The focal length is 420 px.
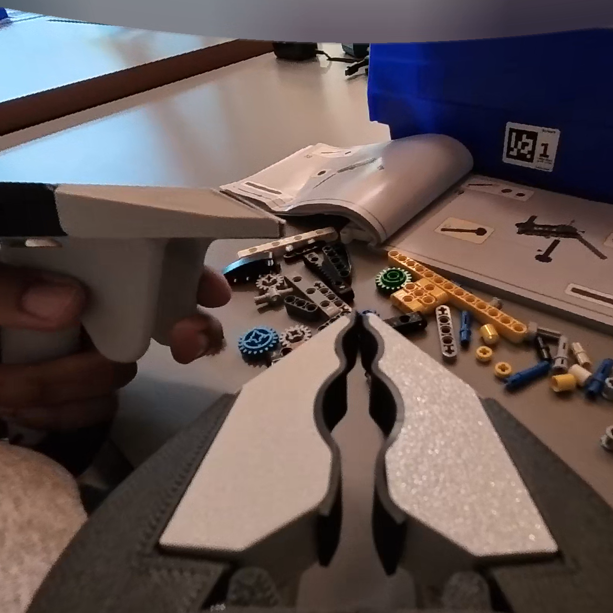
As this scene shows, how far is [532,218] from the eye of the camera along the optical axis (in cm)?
28.0

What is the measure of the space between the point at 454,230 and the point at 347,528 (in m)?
0.209

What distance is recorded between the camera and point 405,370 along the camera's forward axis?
0.100 metres

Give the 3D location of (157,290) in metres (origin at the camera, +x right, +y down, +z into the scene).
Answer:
(-0.049, -0.004, 0.153)

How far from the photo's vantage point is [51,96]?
2.264 ft

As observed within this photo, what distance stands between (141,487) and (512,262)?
0.239m

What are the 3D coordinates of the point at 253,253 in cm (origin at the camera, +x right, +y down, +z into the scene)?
(-3.2, -3.2, 29.2)

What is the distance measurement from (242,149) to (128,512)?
0.454 meters

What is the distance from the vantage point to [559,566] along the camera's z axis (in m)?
0.054

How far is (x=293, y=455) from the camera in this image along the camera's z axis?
0.257ft

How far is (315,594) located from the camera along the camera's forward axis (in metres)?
0.134

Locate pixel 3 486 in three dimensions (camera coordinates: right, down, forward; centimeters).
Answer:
(-9.4, 5.8, 14.2)

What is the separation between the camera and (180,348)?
17.7cm

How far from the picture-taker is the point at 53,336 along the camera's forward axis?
18.2 cm

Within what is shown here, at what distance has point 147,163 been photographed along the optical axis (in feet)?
1.610
